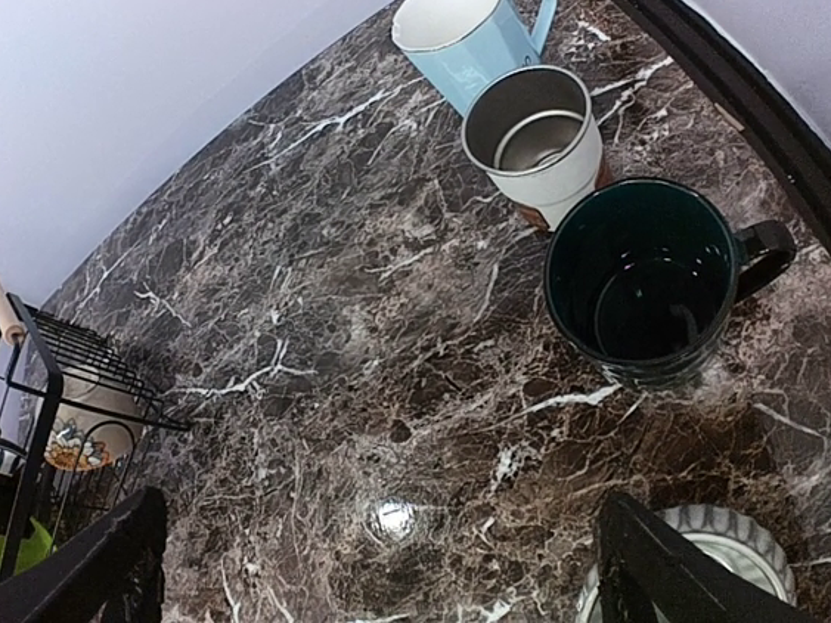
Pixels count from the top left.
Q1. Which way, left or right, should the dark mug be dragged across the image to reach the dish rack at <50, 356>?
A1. left

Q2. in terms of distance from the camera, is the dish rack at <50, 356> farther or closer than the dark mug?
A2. farther

